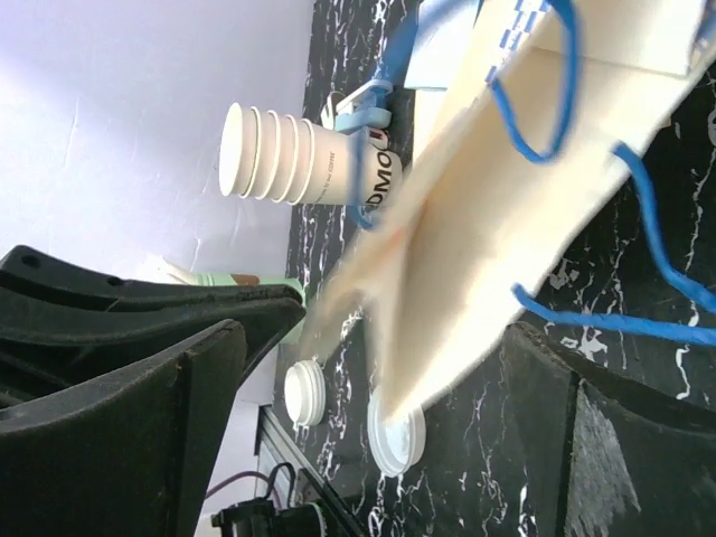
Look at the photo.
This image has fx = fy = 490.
the point at x=559, y=302 camera range:
13.0 inches.
camera-to-point at x=137, y=458 distance:
3.6 inches.
distance camera to the point at x=216, y=397:
5.2 inches.
distance from camera to the point at x=311, y=205:
30.0 inches.
